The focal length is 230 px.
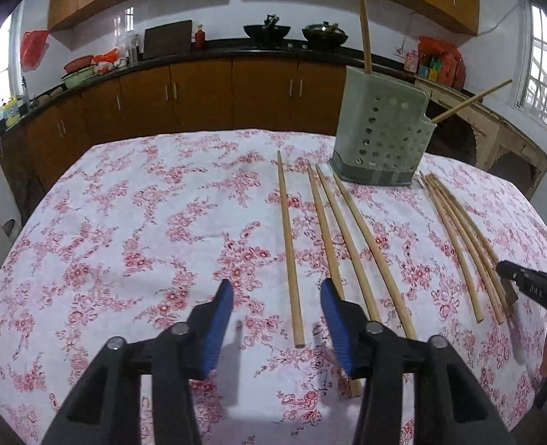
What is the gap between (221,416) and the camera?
0.10 m

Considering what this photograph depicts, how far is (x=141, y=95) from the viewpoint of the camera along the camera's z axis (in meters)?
1.12

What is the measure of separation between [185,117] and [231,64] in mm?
439

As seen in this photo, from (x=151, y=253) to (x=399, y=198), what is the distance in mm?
300

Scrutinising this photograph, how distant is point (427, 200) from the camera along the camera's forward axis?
0.28 m

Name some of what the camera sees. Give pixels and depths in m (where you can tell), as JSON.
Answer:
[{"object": "grey-green perforated utensil holder", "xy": [383, 135], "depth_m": 0.240}, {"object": "floral tablecloth", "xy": [130, 228], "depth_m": 0.206}, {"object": "side table", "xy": [502, 135]}]

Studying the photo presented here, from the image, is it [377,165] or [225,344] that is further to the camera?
[377,165]

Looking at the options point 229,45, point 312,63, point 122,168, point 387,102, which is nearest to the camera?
point 387,102

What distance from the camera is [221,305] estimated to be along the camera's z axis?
0.315 feet

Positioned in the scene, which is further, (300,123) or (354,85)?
(300,123)

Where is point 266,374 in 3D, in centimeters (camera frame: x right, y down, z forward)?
(-0.5, 9.8, 12.4)

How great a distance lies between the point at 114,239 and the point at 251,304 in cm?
15.7

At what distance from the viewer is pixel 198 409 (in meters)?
0.10

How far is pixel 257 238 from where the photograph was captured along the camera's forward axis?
0.684 ft

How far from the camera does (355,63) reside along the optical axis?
3.510 ft

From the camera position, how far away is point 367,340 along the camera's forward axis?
7.1 cm

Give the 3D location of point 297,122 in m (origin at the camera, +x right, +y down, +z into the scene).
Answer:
(0.149, -0.640, 1.360)
